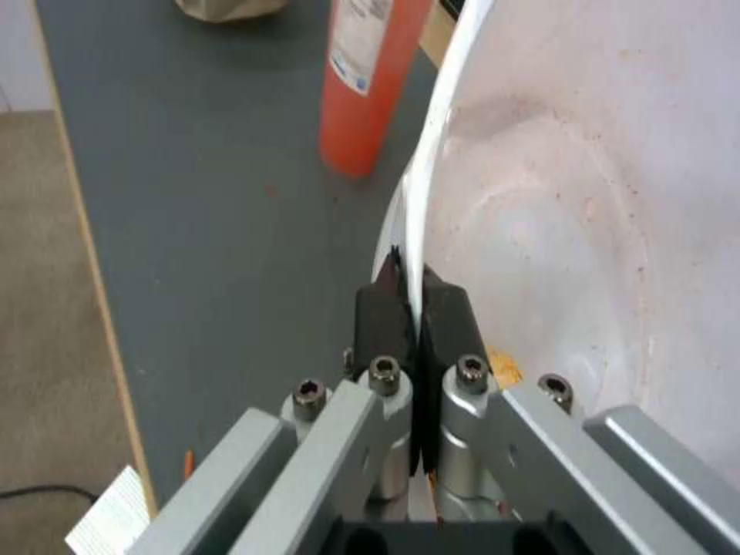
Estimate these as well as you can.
Find the depth of the red drink cup at x=366, y=84. I need it in centimeters. 28.1 cm
What's the straight distance from the surface at x=553, y=274 over to the red drink cup at x=366, y=84? I need it in centimeters. 16.9 cm
How far away does the large white bowl at x=579, y=202 sit from the point where this was shot? I need it in centimeters. 19.3 cm
Note to self: check how much farther the surface at x=430, y=69 is from the camera than the surface at x=553, y=274. I need it in centimeters. 30.5 cm
